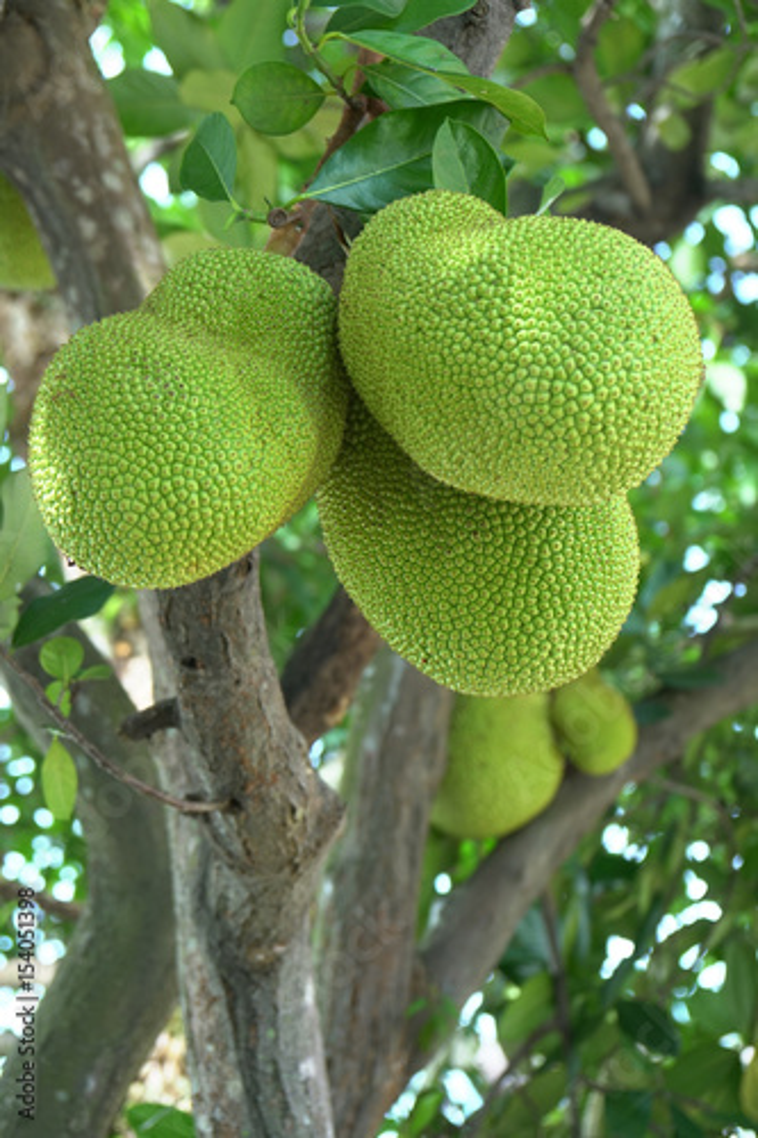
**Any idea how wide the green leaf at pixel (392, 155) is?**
Approximately 0.07 meters.

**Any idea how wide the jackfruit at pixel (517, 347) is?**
Approximately 0.21 meters.

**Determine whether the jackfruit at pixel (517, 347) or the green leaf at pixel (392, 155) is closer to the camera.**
The jackfruit.

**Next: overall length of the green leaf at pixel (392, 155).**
Approximately 0.17 meters.

